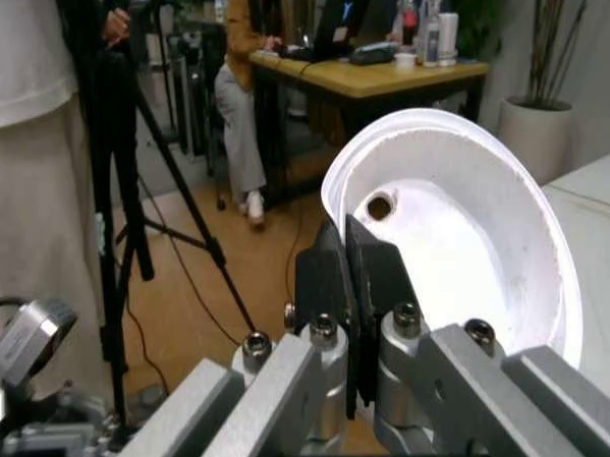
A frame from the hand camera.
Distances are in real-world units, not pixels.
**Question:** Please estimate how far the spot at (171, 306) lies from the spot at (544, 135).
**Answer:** about 2.15 meters

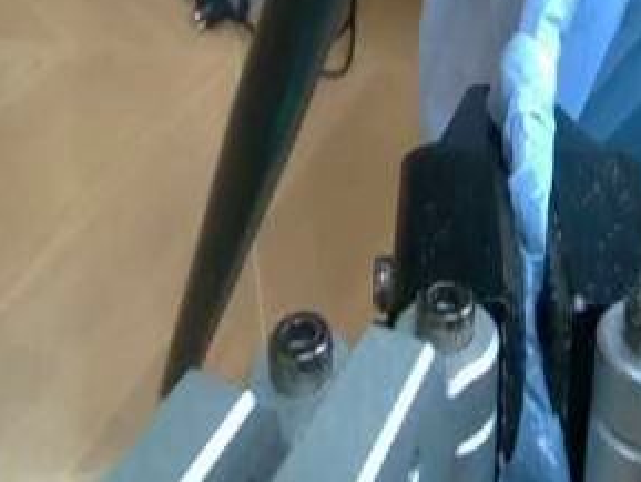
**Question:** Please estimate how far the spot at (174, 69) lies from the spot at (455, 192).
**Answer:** about 0.89 meters

